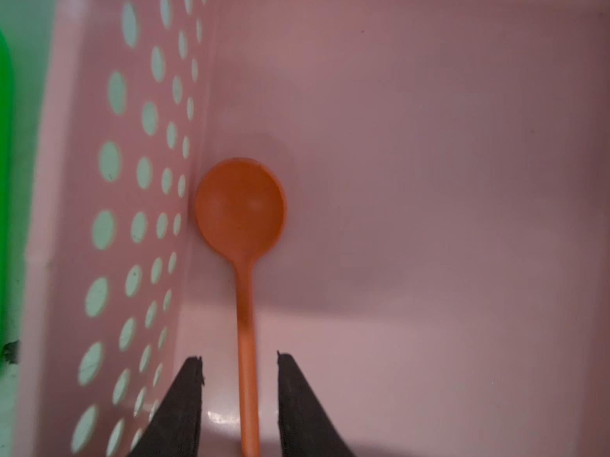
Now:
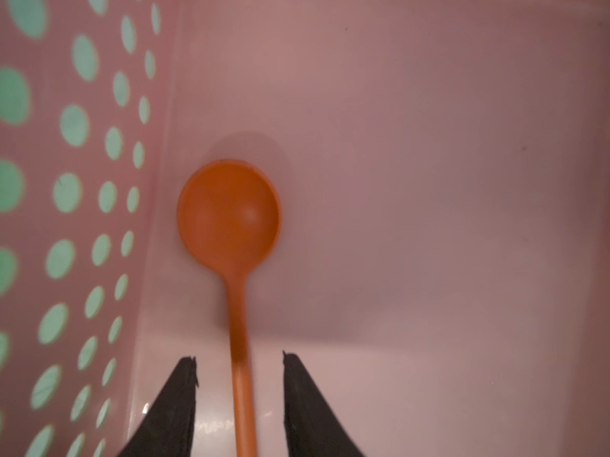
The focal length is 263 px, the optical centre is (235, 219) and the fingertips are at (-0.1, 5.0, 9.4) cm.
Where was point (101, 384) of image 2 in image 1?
[139, 370]
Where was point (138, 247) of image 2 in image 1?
[181, 229]
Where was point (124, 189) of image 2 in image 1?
[176, 176]
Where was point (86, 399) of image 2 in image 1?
[126, 383]
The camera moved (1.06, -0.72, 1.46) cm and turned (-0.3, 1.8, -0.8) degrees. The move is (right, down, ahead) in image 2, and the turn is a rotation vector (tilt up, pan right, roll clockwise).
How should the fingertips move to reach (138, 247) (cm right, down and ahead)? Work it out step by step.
In image 1: (181, 229)
Lens distortion: small
Without the rotation = (181, 229) rotated by (0.3, -1.8, 0.8) degrees = (172, 227)
Disparity in x = 172 - 138 = 34 px
Pixels from centre = 172 - 235 = -63 px
Depth = (focal length · move right - pixels from centre · move ahead) / disparity = (263 · 1.06 - (-63) · 1.46) / 34 = (278.78 - (-91.98)) / 34 = 370.76 / 34 = 10.9 cm
Right of the camera = (x - centre x) · depth / focal length = (138 - 235) · 10.9 / 263 = -4.0 cm
Down from the camera = (y - centre y) · depth / focal length = (247 - 219) · 10.9 / 263 = 1.2 cm
From the fingertips = (right, down, depth) - fingertips = (-4.0, 1.2, 10.9) - (-0.1, 5.0, 9.4) = (-3.9, -3.8, 1.5) cm
Would closing now pinch that exact spot? no
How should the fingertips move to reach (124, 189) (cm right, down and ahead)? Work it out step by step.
In image 1: (176, 176)
Lens distortion: small
Without the rotation = (176, 176) rotated by (0.3, -1.8, 0.8) degrees = (168, 173)
Disparity in x = 168 - 124 = 44 px
Pixels from centre = 168 - 235 = -67 px
Depth = (focal length · move right - pixels from centre · move ahead) / disparity = (263 · 1.06 - (-67) · 1.46) / 44 = (278.78 - (-97.82)) / 44 = 376.6 / 44 = 8.6 cm
Right of the camera = (x - centre x) · depth / focal length = (124 - 235) · 8.6 / 263 = -3.6 cm
Down from the camera = (y - centre y) · depth / focal length = (189 - 219) · 8.6 / 263 = -1.0 cm
From the fingertips = (right, down, depth) - fingertips = (-3.6, -1.0, 8.6) - (-0.1, 5.0, 9.4) = (-3.5, -6.0, -0.8) cm
Would closing now pinch that exact spot? no
